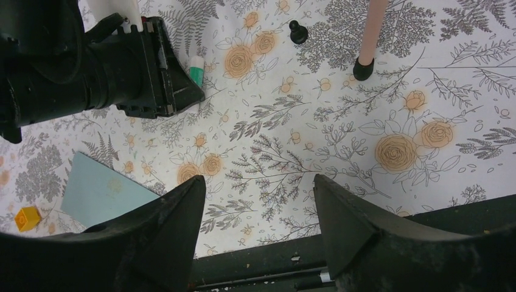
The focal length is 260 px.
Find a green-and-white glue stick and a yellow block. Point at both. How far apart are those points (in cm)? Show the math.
Green-and-white glue stick: pixel (198, 60), depth ≈ 36.2 cm
Yellow block: pixel (27, 218), depth ≈ 47.2 cm
Gap in the image plane ≈ 41.8 cm
Depth gap = 47.2 - 36.2 = 11.0 cm
Total distance = √(gap in the image plane² + depth gap²) = √(41.8² + 11.0²) = 43.2 cm
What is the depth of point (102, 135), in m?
0.438
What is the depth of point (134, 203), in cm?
40.1
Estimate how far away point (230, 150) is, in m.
0.344
